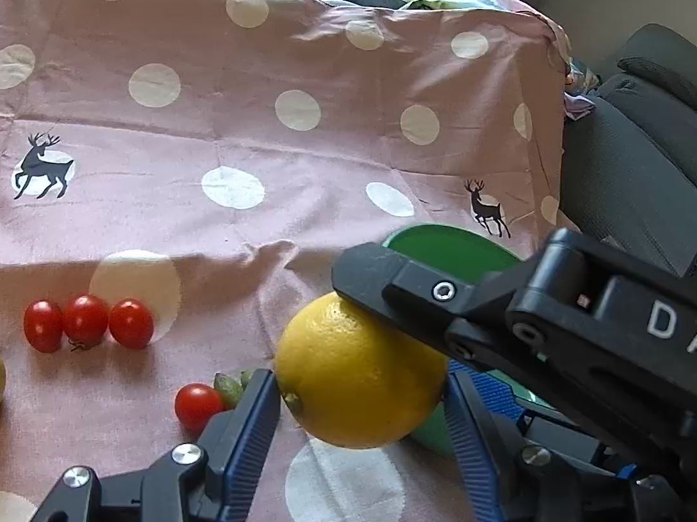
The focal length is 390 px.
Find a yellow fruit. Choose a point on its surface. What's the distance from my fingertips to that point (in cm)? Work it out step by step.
Where the fingertips would meet: pixel (366, 383), depth ≈ 13.1 cm
Yellow fruit: pixel (357, 383), depth ≈ 9.6 cm
Ahead = object depth - fingertip depth = 9.6 - 13.1 = -3.5 cm
Right of the fingertips ≈ -0.2 cm
Down from the fingertips ≈ -0.9 cm
Straight-line distance = √(ahead² + right² + down²) = √((-3.5)² + (-0.2)² + (-0.9)²) = 3.6 cm
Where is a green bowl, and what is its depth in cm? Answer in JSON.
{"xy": [453, 250], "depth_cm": 33.1}
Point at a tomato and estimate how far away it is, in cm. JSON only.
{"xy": [133, 328], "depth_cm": 20.0}
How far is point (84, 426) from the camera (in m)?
0.16
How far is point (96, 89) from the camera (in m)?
0.32
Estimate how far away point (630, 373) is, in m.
0.04
